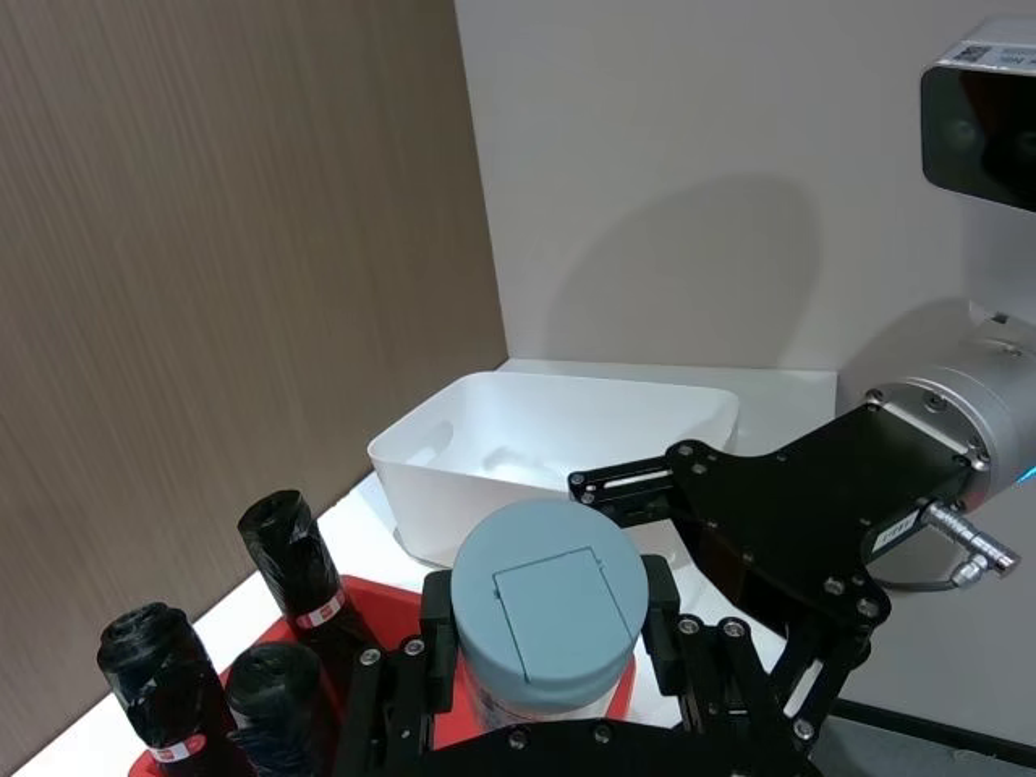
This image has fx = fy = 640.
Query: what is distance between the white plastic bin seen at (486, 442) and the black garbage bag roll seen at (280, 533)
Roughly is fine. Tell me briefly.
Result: About 36 cm, straight-line.
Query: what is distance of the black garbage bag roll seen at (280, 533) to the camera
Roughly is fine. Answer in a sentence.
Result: That's 38 cm.
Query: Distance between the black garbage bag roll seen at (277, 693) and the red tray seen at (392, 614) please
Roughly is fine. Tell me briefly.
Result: Approximately 19 cm.
